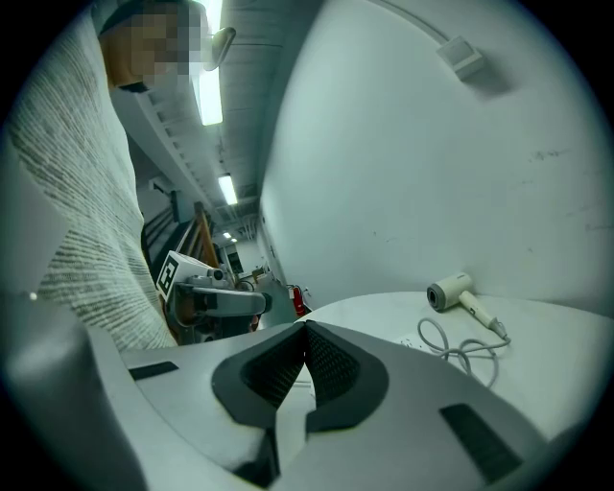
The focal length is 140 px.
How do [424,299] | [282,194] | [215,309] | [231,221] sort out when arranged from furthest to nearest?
[231,221] > [282,194] > [424,299] > [215,309]

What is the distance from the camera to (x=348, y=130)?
1.650 ft

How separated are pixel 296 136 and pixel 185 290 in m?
1.139

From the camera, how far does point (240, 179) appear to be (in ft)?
8.198

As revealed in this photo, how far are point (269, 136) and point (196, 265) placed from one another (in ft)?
5.925

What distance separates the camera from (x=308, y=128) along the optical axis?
0.746m

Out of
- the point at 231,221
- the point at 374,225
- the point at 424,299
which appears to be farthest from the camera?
the point at 231,221

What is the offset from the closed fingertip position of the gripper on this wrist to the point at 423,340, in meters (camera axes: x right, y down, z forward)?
(0.240, 0.136, 0.107)

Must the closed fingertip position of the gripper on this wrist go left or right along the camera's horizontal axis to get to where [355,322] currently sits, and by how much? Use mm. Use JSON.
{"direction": "right", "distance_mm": 147}

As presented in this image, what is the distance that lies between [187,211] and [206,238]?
2.206 m

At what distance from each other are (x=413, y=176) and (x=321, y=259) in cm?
85.2

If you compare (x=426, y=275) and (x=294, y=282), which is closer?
(x=426, y=275)

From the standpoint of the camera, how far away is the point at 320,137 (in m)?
0.677

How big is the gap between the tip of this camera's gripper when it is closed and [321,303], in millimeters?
1381

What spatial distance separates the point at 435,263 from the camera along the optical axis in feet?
1.186

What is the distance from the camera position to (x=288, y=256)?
208.8 centimetres

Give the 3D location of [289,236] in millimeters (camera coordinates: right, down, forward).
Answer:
(-230, -137, 1755)

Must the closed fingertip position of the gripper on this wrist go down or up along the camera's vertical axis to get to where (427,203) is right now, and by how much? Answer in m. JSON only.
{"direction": "up", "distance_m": 0.182}

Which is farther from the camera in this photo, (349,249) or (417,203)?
(349,249)

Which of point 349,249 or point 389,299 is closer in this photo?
point 389,299

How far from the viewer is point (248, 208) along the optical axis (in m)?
3.510

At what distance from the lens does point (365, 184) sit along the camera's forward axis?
539 millimetres

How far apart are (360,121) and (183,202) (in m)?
4.732

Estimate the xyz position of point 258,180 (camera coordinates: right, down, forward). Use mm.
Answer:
(-948, -1282, 2541)

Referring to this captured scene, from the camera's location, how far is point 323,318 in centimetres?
46.0

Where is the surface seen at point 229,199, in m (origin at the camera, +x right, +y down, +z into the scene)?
(-1.497, -0.912, 2.492)

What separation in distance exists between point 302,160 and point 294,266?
52.52 inches
